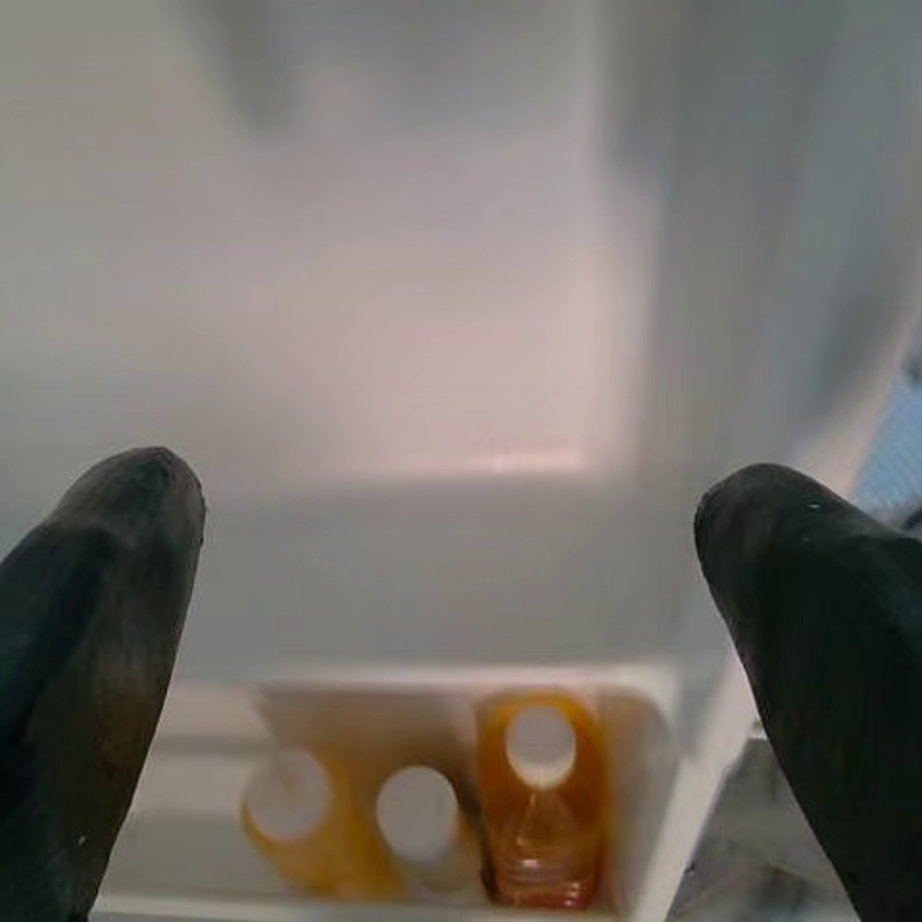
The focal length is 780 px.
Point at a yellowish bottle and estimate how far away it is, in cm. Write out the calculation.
Position in the image: (300, 815)
Endpoints: (270, 858), (361, 813)
Span in the image = √((361 − 270)² + (858 − 813)²) = 102 px
Actual span ≈ 4.7 cm
Depth = focal length × actual span ÷ span in the image = 780 × 4.7 ÷ 102 = 35.9 cm
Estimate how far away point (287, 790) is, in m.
0.360
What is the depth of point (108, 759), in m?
0.071
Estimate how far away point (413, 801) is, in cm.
36.1
